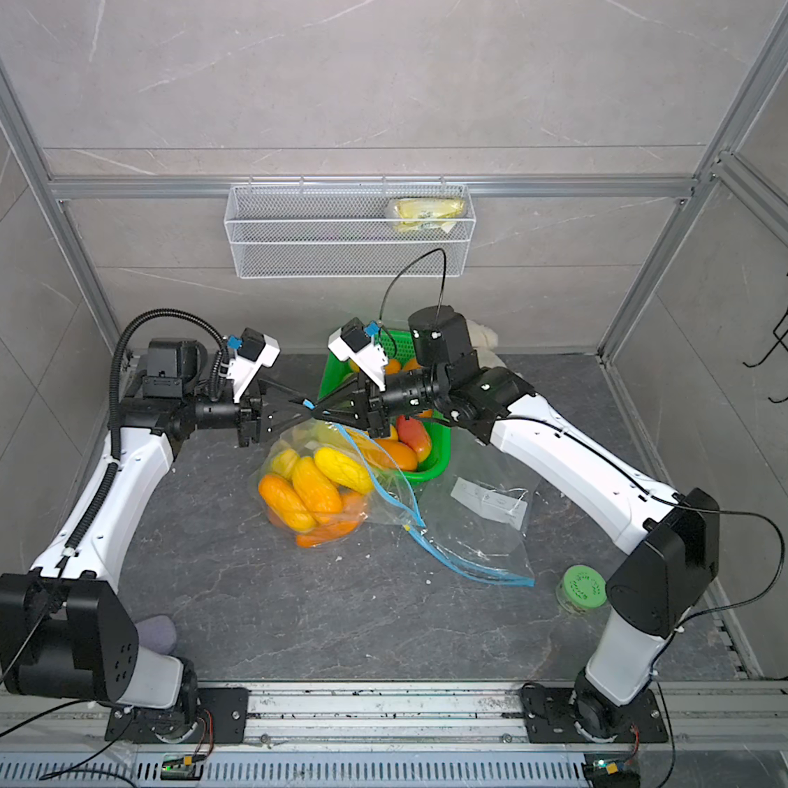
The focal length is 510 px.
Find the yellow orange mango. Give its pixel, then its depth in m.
(281, 497), 0.835 m
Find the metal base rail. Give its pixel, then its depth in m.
(31, 735), 0.751 m
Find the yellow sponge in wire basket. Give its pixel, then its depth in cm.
(410, 213), 86.9 cm
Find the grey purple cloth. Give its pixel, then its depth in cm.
(159, 633), 80.4 cm
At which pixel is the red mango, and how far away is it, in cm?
(412, 433), 102.2 cm
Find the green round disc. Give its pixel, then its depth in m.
(589, 585), 0.832 m
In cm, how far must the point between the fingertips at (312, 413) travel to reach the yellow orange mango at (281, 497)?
20.6
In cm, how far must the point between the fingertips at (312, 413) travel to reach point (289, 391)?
5.6
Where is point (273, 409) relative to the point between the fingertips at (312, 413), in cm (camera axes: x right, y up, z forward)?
-4.9, 0.6, -3.4
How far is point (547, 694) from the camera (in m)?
0.764
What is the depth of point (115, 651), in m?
0.439
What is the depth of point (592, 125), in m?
0.866
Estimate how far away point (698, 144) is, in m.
0.895
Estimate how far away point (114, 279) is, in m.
1.116
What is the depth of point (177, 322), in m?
0.627
